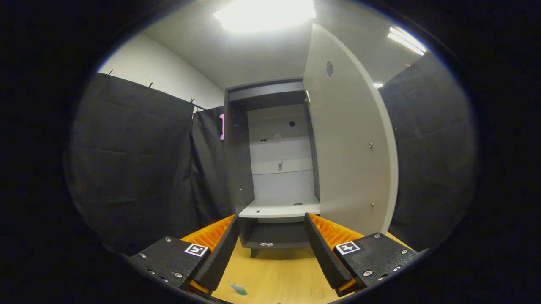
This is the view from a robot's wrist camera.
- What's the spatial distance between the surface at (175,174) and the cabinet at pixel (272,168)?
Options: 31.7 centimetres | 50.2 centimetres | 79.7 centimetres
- 79.7 centimetres
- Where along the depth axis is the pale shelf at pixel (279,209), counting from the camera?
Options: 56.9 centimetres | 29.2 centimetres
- 56.9 centimetres
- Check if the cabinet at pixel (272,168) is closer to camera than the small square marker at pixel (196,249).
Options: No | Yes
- No
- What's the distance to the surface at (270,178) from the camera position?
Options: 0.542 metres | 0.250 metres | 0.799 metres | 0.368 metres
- 0.799 metres
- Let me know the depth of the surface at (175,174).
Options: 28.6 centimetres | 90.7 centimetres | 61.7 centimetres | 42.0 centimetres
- 90.7 centimetres
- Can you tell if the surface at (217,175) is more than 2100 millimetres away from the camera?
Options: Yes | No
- No
